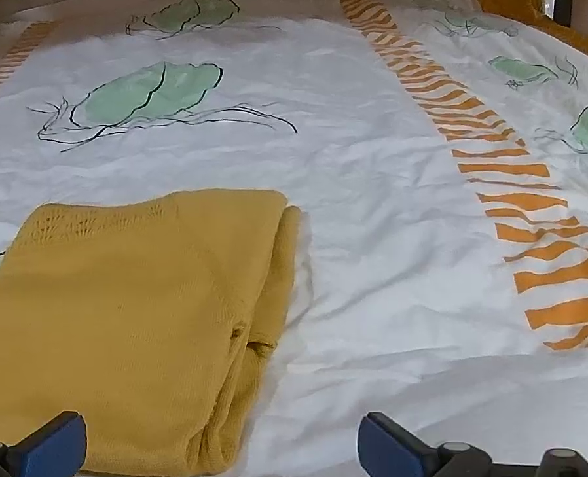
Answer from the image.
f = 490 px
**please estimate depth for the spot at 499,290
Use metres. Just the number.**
0.310

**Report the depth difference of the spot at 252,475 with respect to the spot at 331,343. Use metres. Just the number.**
-0.074

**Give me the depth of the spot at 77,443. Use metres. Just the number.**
0.108

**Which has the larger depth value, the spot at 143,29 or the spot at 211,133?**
spot at 143,29

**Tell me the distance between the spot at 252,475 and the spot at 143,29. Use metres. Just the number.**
1.079

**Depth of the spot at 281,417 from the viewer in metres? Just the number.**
0.229

